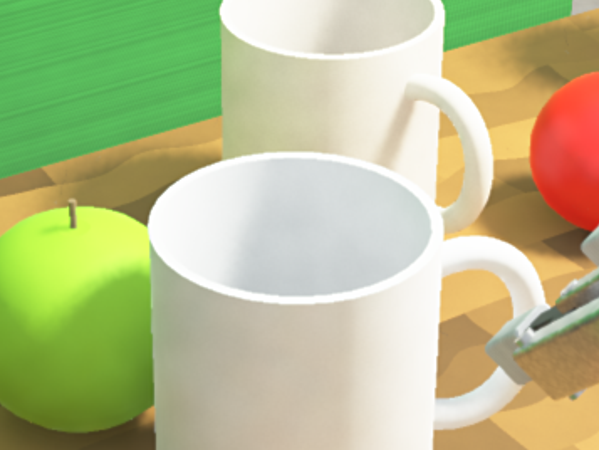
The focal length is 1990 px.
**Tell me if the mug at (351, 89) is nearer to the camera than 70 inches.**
yes

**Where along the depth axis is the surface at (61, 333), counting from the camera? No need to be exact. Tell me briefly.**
Somewhere near 25 inches.

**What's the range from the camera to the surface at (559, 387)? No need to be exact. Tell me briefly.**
The depth is 16 inches.

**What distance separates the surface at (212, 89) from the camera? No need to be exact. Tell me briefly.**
Looks like 42 inches.

